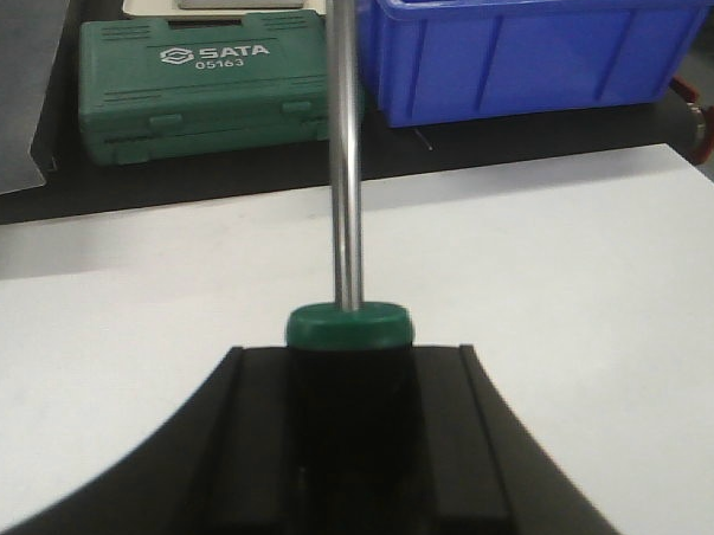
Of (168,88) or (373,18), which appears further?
(373,18)

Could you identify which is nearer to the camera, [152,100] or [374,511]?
[374,511]

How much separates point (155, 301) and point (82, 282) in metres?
0.084

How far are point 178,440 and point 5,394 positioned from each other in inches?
20.81

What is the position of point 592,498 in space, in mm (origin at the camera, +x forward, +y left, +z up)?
(487, -190, -186)

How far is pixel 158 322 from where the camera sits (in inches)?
23.14

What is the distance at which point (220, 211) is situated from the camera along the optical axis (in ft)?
2.342

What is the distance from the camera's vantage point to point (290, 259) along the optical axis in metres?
0.663

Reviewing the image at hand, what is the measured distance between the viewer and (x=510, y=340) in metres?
0.600

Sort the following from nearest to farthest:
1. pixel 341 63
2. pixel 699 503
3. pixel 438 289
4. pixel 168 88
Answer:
1. pixel 341 63
2. pixel 699 503
3. pixel 438 289
4. pixel 168 88

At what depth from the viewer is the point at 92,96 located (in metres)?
0.673

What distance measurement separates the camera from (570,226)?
73.4cm

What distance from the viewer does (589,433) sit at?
1.732ft

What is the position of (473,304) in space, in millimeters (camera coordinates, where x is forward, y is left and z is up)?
(631, -125, -40)

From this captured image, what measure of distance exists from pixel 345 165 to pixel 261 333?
0.489 metres

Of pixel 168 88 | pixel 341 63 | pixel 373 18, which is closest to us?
pixel 341 63

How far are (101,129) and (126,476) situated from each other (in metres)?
0.670

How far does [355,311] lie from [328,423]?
0.022 metres

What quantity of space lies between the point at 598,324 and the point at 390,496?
0.578 m

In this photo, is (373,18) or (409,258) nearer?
(409,258)

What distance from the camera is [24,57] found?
0.718 meters

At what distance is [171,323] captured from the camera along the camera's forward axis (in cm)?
58.8

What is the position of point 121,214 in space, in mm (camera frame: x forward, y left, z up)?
(697, 281, 63)
